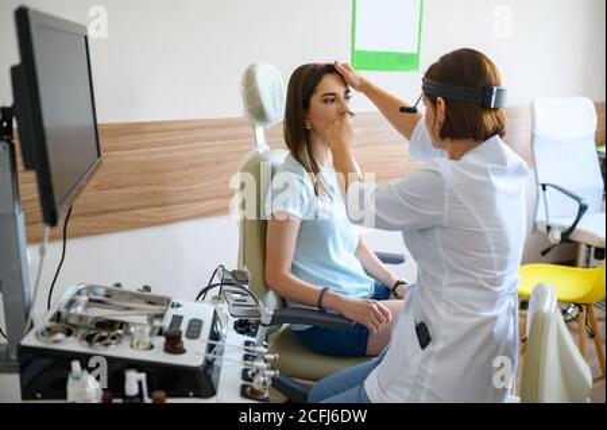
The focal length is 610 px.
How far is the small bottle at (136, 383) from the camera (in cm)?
99.9
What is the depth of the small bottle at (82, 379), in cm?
99.4
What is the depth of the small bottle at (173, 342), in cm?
105.8
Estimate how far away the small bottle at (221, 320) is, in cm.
138.0
